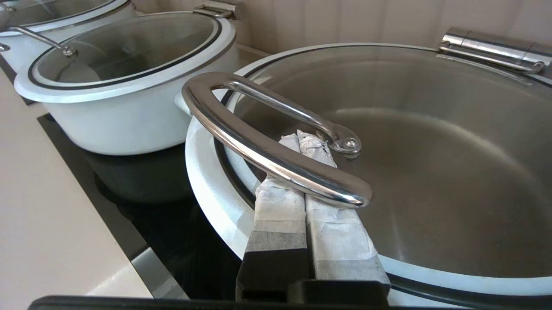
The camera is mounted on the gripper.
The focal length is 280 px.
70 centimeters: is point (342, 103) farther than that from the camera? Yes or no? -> No.
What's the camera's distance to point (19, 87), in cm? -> 36.7
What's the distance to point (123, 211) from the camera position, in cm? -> 33.2
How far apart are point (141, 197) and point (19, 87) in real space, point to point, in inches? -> 9.2
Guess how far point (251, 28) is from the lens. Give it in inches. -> 23.5
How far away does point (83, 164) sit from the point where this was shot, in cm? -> 40.8
